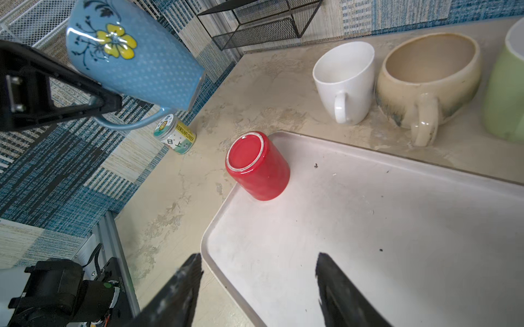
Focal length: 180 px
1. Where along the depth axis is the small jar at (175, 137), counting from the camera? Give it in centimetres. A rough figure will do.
~53 centimetres.
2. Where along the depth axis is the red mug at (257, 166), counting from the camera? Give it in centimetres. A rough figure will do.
~27 centimetres.
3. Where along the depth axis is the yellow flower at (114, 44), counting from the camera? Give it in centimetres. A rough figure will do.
~17 centimetres.
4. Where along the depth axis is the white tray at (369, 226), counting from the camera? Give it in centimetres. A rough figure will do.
~24 centimetres.
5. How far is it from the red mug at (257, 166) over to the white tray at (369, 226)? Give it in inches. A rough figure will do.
~6 inches.
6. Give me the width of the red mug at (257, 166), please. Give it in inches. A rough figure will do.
~3 inches.
